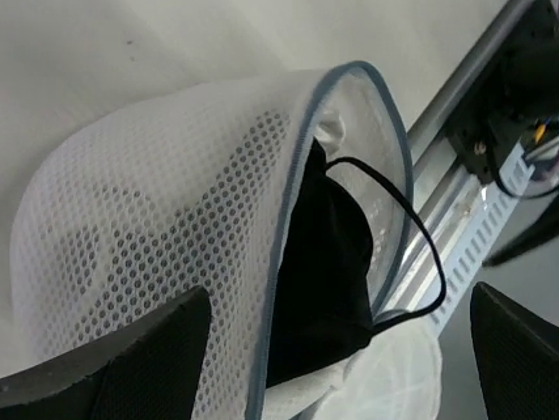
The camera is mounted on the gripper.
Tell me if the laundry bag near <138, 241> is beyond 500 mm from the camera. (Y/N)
N
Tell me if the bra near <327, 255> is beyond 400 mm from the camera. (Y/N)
N
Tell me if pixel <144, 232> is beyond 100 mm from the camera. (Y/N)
Y
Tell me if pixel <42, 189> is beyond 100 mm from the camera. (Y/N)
Y
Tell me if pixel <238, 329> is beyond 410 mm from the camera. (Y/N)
N
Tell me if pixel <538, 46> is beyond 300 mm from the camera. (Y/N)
Y
